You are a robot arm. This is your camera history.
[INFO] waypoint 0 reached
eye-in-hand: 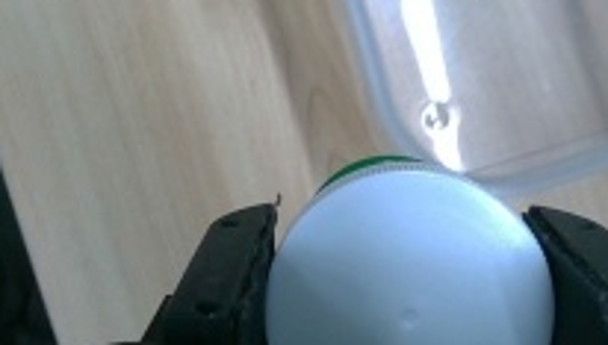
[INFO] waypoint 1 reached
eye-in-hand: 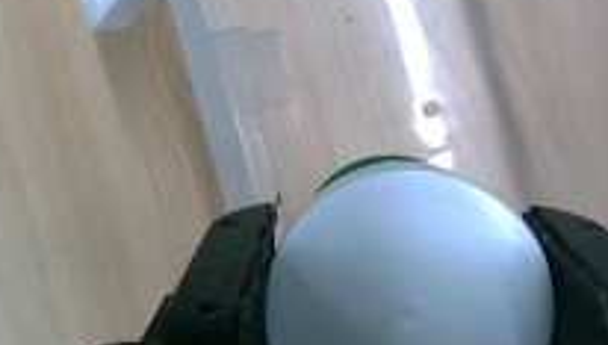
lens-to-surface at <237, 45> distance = 10.3 inches
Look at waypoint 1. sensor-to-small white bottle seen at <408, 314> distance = 3.2 inches
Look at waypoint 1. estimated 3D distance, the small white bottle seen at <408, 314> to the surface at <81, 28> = 8.8 inches
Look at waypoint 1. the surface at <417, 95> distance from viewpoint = 10.1 inches
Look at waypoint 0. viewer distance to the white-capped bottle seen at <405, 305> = 3.2 inches
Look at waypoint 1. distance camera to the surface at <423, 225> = 3.3 inches
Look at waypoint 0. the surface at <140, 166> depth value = 10.8 inches
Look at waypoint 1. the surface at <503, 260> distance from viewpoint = 3.3 inches
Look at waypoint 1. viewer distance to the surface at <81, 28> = 10.5 inches
